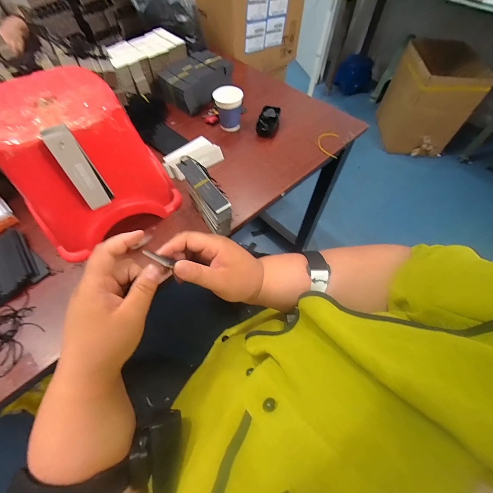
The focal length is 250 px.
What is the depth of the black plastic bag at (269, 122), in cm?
68.9
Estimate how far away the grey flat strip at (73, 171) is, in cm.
37.2
